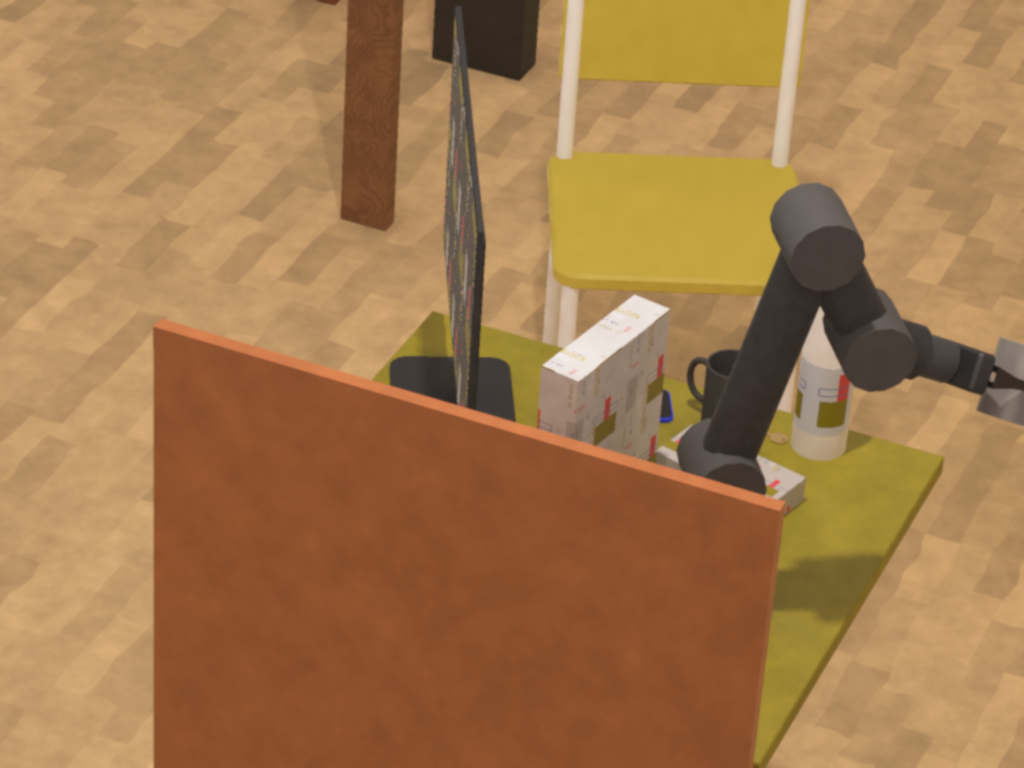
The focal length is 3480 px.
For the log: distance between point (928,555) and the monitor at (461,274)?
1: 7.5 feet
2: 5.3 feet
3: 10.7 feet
2
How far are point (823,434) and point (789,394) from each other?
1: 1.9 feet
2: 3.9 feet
2
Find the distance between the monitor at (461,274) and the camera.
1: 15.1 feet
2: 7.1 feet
1
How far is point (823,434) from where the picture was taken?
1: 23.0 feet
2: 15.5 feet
2
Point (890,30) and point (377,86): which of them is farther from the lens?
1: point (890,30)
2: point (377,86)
1
